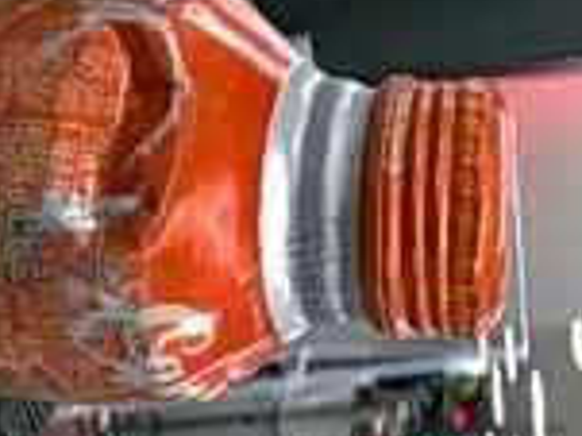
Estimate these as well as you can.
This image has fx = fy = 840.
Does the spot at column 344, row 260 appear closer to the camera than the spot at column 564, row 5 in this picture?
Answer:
yep
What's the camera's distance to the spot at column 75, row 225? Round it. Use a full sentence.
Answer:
Seen from the camera, the spot at column 75, row 225 lies at a depth of 12 cm.
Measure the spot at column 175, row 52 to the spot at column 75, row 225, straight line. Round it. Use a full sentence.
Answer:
As the crow flies, the spot at column 175, row 52 to the spot at column 75, row 225 is 3 cm.
